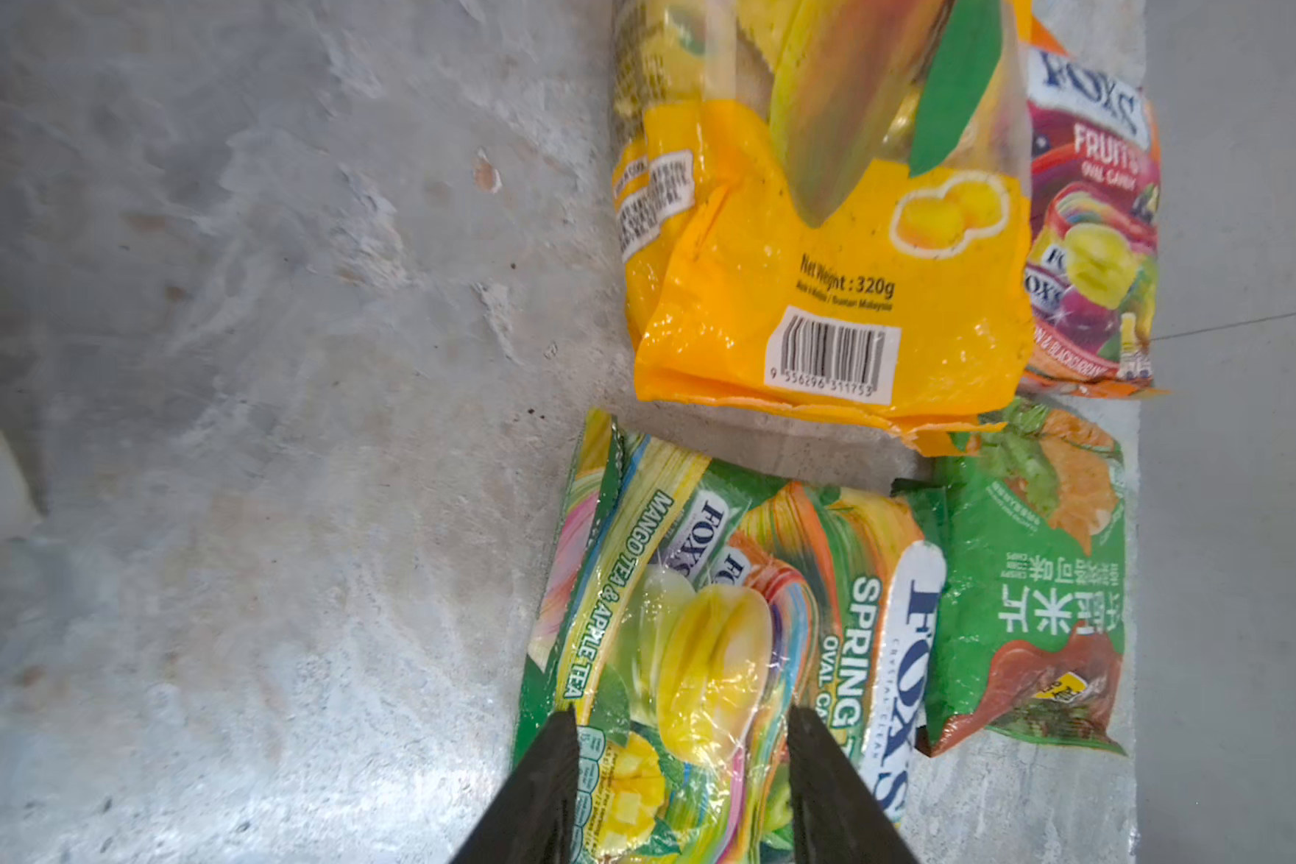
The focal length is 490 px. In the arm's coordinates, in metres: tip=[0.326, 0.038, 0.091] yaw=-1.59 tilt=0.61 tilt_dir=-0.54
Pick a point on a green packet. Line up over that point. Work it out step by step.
Green packet: pixel (742, 595)
Going straight down, the gripper lands at: (612, 648)
Gap right in the image: about 0.038 m
Gap up in the image: about 0.014 m
Image right, in the arm's axes = (cos(yaw), sin(yaw)) = (cos(-1.59), sin(-1.59)) = (-0.019, -1.000)
Image up, in the arm's axes = (-sin(yaw), cos(yaw)) = (1.000, -0.019)
Move = gap right * image right + gap up * image up = 0.038 * (-0.019, -1.000) + 0.014 * (1.000, -0.019) = (0.013, -0.038) m
New position = tip + move = (0.326, 0.038) + (0.013, -0.038) = (0.339, 0.000) m
Length of the move = sqrt(0.013^2 + (-0.038)^2) = 0.040 m
Already lined up (within 0.02 m)? 0.040 >= 0.02, so no
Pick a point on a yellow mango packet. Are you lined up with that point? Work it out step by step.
Yellow mango packet: pixel (821, 203)
Going straight down, the gripper lands at: (612, 648)
Gap right in the image: about 0.057 m
Gap up in the image: about 0.124 m
Image right, in the arm's axes = (cos(yaw), sin(yaw)) = (cos(-1.59), sin(-1.59)) = (-0.019, -1.000)
Image up, in the arm's axes = (-sin(yaw), cos(yaw)) = (1.000, -0.019)
Move = gap right * image right + gap up * image up = 0.057 * (-0.019, -1.000) + 0.124 * (1.000, -0.019) = (0.123, -0.059) m
New position = tip + move = (0.326, 0.038) + (0.123, -0.059) = (0.449, -0.021) m
Length of the move = sqrt(0.123^2 + (-0.059)^2) = 0.136 m
Lined up (within 0.02 m)? 0.136 >= 0.02, so no
